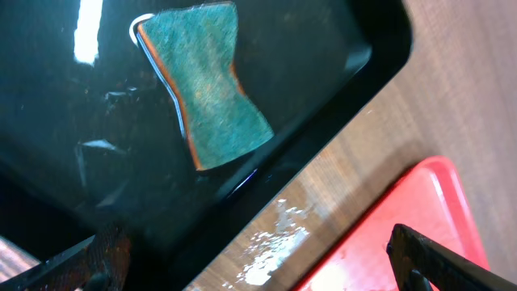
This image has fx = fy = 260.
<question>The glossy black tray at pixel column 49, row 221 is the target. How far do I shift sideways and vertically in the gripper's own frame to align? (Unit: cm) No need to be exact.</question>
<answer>left: 12, down: 3</answer>
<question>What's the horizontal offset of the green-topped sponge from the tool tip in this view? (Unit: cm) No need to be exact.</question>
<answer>left: 4</answer>
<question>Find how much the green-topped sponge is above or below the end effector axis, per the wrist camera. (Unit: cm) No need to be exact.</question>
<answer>up: 6</answer>
